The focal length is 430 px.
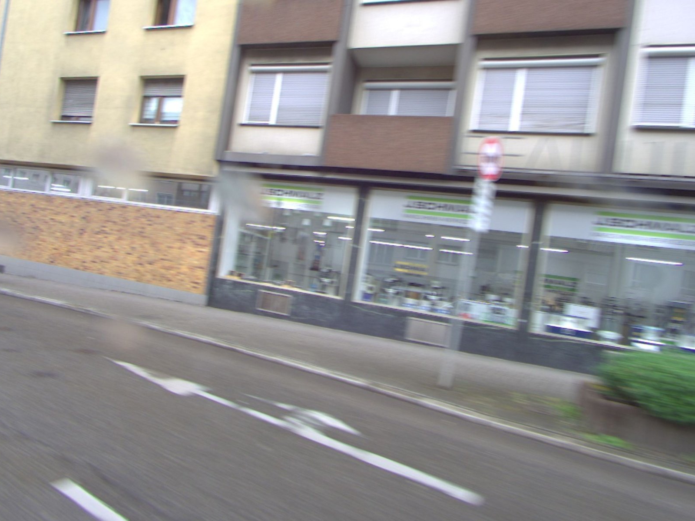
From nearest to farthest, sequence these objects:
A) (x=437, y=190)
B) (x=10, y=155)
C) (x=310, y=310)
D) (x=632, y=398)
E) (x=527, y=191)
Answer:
(x=632, y=398)
(x=527, y=191)
(x=437, y=190)
(x=310, y=310)
(x=10, y=155)

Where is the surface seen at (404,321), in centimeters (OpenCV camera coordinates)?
(129, 135, 976)

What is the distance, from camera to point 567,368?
868 centimetres

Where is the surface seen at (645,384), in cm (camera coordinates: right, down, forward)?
(318, 128, 462)

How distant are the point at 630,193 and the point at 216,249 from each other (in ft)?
31.3

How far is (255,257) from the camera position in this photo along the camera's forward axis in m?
14.0

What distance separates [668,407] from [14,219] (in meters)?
17.8

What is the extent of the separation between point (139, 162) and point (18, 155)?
509 cm

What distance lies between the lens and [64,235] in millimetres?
13474

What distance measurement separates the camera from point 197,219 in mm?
11871

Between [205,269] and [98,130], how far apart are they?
5.46m

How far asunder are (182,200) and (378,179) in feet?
31.1

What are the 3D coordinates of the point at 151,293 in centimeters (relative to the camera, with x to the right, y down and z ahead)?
(-564, 92, 1219)

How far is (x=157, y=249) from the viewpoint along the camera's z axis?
12.2 m

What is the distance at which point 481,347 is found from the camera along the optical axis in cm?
925

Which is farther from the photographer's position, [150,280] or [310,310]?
[150,280]

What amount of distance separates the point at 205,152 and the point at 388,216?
526 centimetres

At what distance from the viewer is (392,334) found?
32.4 feet

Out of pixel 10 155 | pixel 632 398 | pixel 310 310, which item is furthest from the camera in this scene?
pixel 10 155

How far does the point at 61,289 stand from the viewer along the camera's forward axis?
11.9 metres

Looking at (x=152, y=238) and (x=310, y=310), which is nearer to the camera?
(x=310, y=310)

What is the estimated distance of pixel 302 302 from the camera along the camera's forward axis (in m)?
10.6

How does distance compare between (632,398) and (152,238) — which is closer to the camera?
(632,398)
